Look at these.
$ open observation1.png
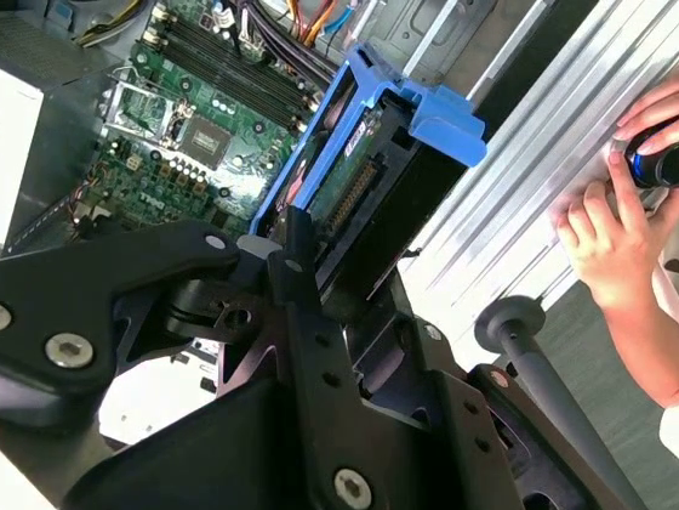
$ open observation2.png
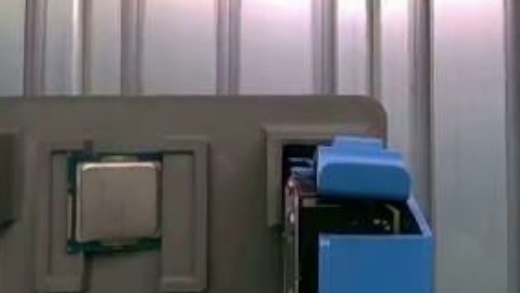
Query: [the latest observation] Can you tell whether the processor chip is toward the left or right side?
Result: left
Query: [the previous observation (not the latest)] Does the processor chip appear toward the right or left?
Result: left
